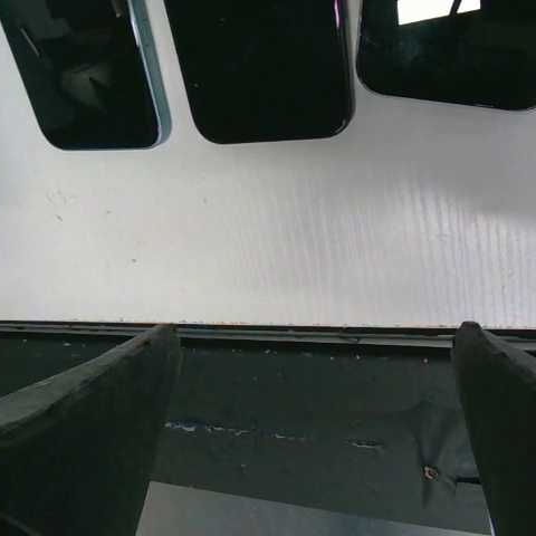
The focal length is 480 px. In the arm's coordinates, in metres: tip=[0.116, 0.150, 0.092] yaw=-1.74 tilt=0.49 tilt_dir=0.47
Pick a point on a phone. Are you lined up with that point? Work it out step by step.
Phone: pixel (260, 47)
Where the gripper would land: (374, 231)
Offset right in the image: about -0.045 m
Offset up in the image: about 0.075 m
Image right, in the arm's axes = (cos(yaw), sin(yaw)) = (cos(-1.74), sin(-1.74)) = (-0.168, -0.986)
Image up, in the arm's axes = (-sin(yaw), cos(yaw)) = (0.986, -0.168)
Move = offset right * image right + offset up * image up = -0.045 * (-0.168, -0.986) + 0.075 * (0.986, -0.168) = (0.082, 0.032) m
Goal = tip + move = (0.116, 0.150) + (0.082, 0.032) = (0.198, 0.182) m
Distance to move = sqrt(0.082^2 + 0.032^2) = 0.088 m
Lined up (within 0.02 m)? 0.088 >= 0.02, so no
